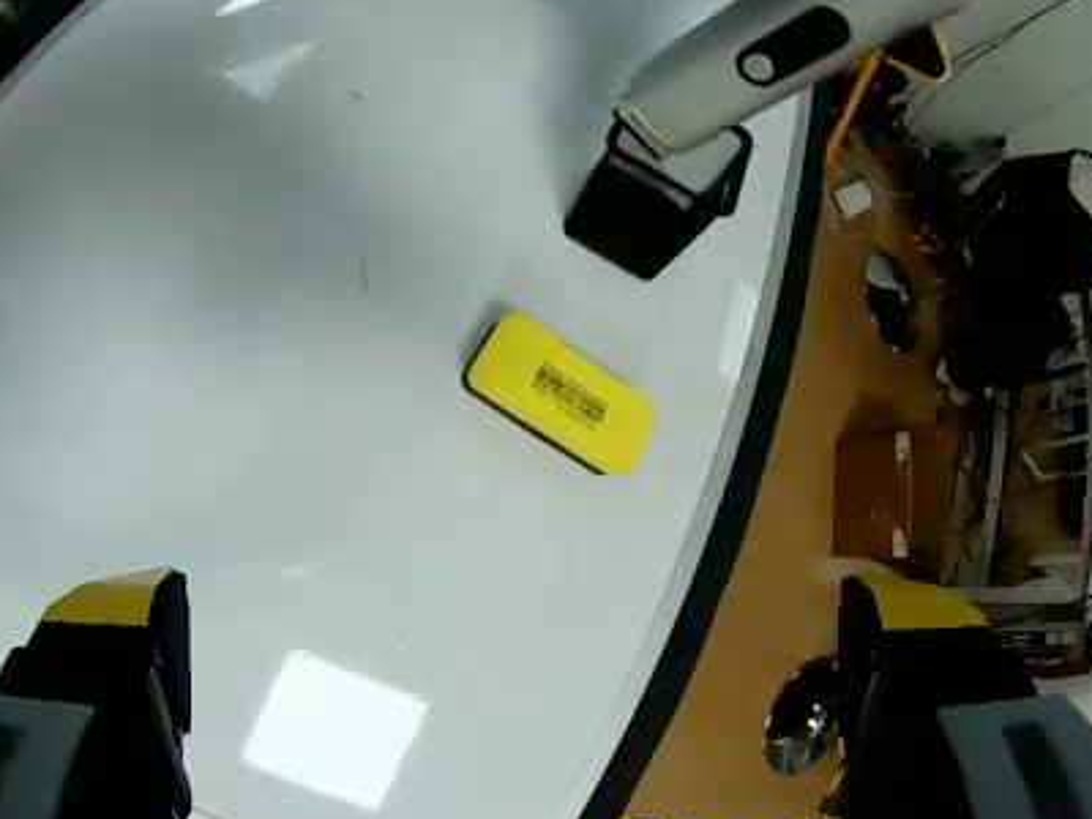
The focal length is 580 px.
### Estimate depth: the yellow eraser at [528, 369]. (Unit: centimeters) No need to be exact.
around 32cm

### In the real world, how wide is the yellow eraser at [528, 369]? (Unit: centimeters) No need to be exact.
around 5cm

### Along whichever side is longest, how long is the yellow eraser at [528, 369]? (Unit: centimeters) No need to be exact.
around 11cm

